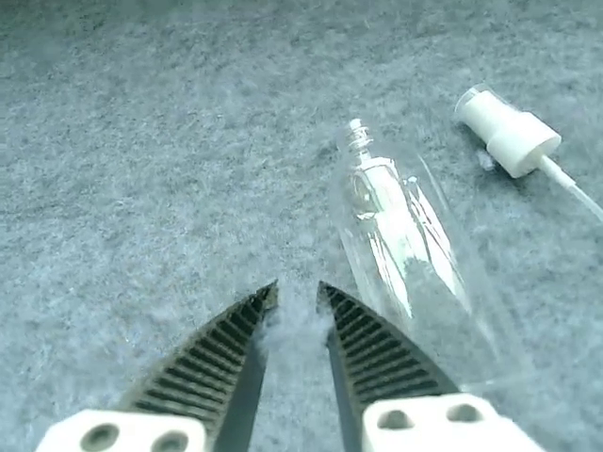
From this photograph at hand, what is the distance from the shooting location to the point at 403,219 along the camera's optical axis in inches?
7.12

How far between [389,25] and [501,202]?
4.82 inches

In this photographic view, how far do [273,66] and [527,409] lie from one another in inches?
7.93

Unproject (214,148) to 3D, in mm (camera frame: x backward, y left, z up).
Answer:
(-221, 45, 40)

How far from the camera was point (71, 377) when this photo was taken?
18.0 cm

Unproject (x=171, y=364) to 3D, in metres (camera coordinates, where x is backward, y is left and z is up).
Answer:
(-0.091, 0.028, -0.030)

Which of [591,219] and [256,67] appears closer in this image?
[591,219]

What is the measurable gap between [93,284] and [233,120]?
0.107 m

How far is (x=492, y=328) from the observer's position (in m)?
0.159

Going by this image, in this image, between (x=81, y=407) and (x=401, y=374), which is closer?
(x=401, y=374)

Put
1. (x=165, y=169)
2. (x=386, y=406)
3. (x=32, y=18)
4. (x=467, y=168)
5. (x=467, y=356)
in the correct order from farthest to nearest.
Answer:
1. (x=32, y=18)
2. (x=165, y=169)
3. (x=467, y=168)
4. (x=467, y=356)
5. (x=386, y=406)

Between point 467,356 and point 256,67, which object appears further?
point 256,67

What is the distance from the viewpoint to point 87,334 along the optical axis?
187 mm

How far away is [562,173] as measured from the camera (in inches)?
6.63

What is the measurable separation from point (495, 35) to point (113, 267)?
224 millimetres

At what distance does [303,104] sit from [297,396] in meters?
0.142

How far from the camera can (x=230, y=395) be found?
85mm

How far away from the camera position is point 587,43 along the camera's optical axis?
0.209 meters

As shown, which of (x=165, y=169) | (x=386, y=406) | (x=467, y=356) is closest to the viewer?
(x=386, y=406)

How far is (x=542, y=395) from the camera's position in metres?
0.147

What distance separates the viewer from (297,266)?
18.4 centimetres

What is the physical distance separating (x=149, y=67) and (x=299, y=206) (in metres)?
0.140

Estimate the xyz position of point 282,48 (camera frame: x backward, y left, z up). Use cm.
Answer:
(-24.5, 1.1, 10.1)
